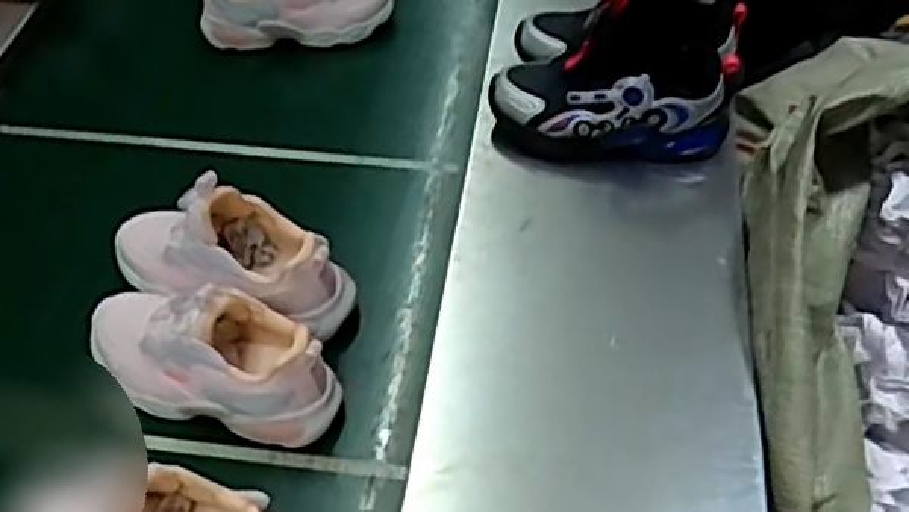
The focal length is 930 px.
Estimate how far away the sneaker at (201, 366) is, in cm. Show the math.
Edge pixels: (90, 325), (343, 391)
True size parallel to the image plane ≈ 19.2 cm
Size in pixels = √((343 - 90)² + (391 - 325)²) = 261 px
Depth = focal length · true size / size in pixels = 930 · 19.2 / 261 = 68.4 cm
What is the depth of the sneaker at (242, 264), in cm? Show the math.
Edge pixels: (117, 229), (357, 294)
True size parallel to the image plane ≈ 19.5 cm
Size in pixels = √((357 - 117)² + (294 - 229)²) = 249 px
Depth = focal length · true size / size in pixels = 930 · 19.5 / 249 = 72.8 cm
